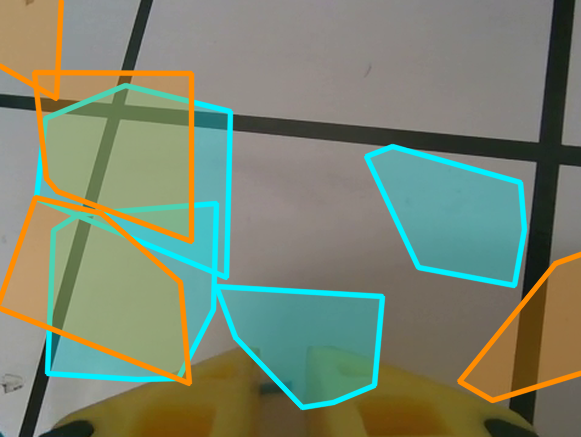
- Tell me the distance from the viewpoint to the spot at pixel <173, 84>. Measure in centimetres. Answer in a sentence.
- Measured from the camera, the spot at pixel <173, 84> is 11.7 cm away.
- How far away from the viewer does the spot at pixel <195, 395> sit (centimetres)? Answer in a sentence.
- The camera is separated from the spot at pixel <195, 395> by 7.2 cm.
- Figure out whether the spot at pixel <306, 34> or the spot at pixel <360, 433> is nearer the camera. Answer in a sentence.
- Of the two, the spot at pixel <360, 433> and the spot at pixel <306, 34>, the one nearest the camera is the spot at pixel <360, 433>.
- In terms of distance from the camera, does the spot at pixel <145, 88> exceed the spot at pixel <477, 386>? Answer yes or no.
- Yes
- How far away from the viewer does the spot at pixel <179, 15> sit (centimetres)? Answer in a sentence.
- The spot at pixel <179, 15> is at a depth of 12.1 cm.
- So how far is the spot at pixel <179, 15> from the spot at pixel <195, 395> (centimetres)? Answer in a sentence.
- The vector from the spot at pixel <179, 15> to the spot at pixel <195, 395> has a length of 9.4 cm.
